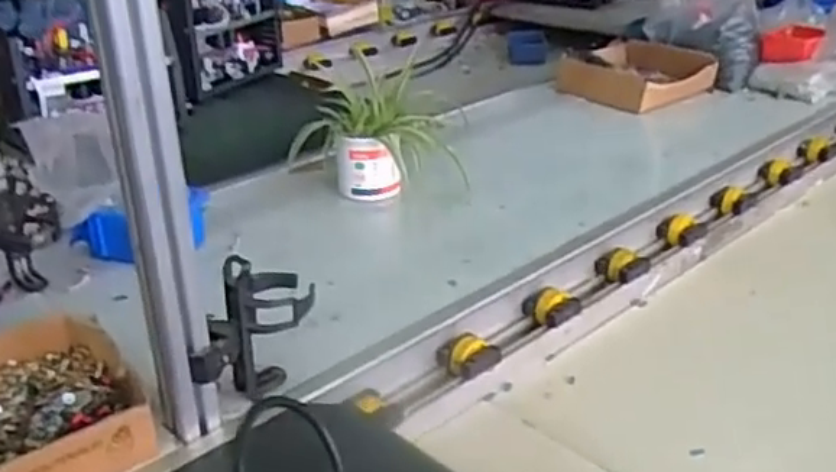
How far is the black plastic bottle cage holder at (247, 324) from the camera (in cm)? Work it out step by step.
Edge pixels: (292, 272), (248, 399)
Actual size ≈ 12.4 cm
Size in the image = √((292 - 248)² + (399 - 272)²) = 134 px
Focal length ≈ 880 px
Depth = focal length × actual size / size in the image = 880 × 12.4 / 134 = 81.4 cm
